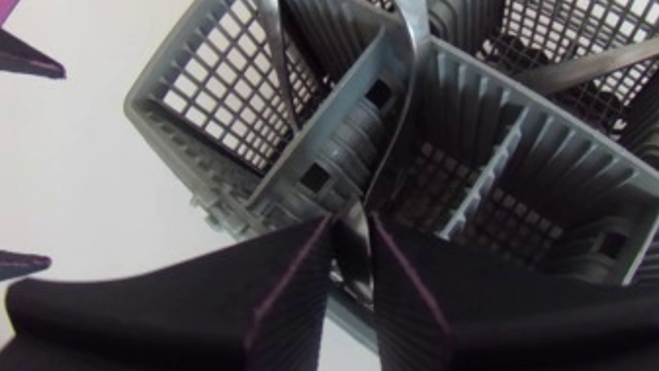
[request] Range to the spot at (x=374, y=358)? Use m.
[reply] Approximately 0.215 m.
[request] What's the camera depth reading for the spot at (x=32, y=22)? Use m.
[reply] Approximately 0.361 m.
[request] Which is the more distant of the spot at (x=349, y=125) and the spot at (x=2, y=102)?
[reply] The spot at (x=2, y=102).
[request] Which is the more distant of the spot at (x=587, y=227) and the spot at (x=81, y=362)?
[reply] The spot at (x=587, y=227).
